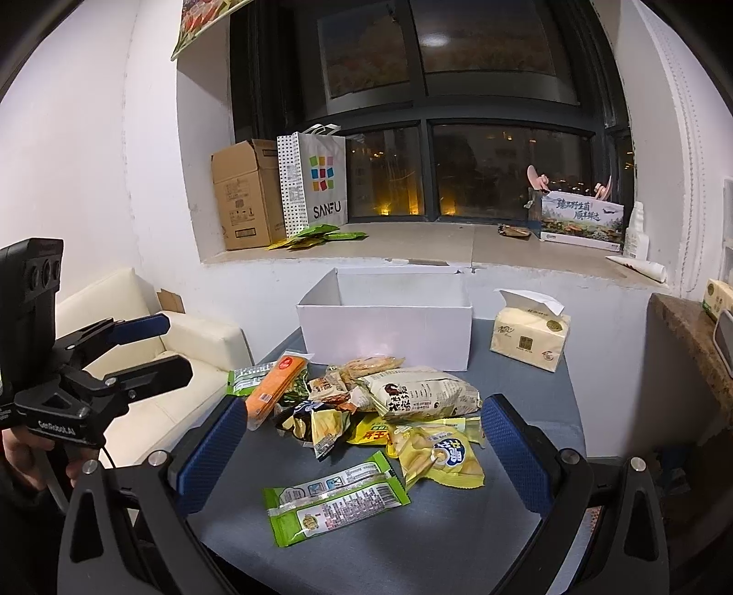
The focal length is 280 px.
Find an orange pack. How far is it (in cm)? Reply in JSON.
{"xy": [263, 399], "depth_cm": 38.5}
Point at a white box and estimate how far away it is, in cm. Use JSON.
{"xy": [411, 312], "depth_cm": 41.7}
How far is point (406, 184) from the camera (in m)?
1.053
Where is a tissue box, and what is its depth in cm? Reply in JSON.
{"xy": [533, 327], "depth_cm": 40.2}
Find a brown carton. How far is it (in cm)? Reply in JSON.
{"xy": [245, 176], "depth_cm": 82.5}
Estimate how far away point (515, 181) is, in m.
0.863
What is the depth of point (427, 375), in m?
0.331
